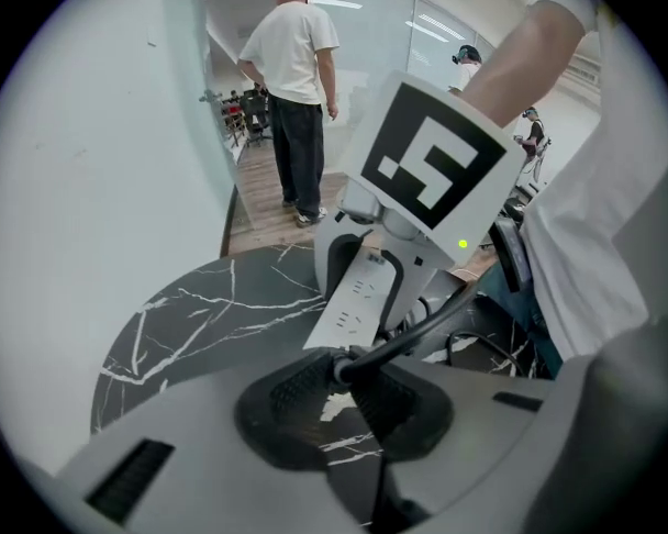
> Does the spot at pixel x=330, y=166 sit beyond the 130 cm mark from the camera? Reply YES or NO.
YES
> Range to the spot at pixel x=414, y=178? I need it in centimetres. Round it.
roughly 7 cm
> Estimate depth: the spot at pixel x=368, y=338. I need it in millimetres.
roughly 149 mm
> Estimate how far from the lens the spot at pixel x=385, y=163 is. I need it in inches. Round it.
roughly 3 in
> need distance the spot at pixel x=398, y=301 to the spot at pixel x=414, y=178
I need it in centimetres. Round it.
roughly 10 cm
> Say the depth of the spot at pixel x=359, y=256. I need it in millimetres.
roughly 204 mm
